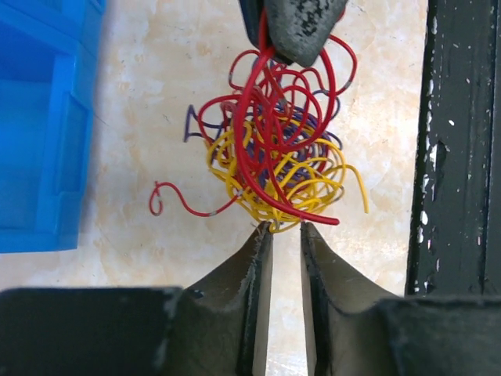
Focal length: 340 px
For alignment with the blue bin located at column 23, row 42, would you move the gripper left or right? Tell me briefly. The blue bin located at column 23, row 42 is positioned to the gripper's left.
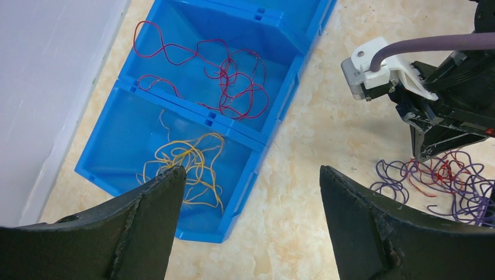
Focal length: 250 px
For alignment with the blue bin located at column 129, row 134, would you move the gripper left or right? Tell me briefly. The blue bin located at column 129, row 134 is positioned to the gripper's left.
